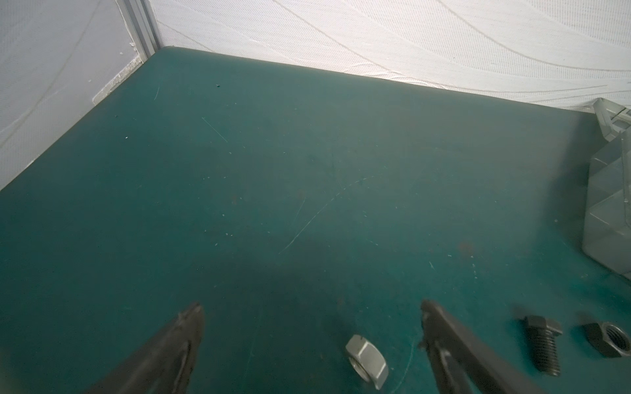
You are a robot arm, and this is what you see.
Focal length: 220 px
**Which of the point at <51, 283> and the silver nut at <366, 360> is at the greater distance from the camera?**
That's the point at <51, 283>.

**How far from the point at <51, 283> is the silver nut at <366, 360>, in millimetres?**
My estimate is 216 millimetres.

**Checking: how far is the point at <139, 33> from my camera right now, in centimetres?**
Depth: 37.0 centimetres.

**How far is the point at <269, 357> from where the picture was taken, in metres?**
I'd estimate 0.140 metres.

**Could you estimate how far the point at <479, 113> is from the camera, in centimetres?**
Roughly 34.6 centimetres.

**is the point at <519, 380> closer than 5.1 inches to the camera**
Yep

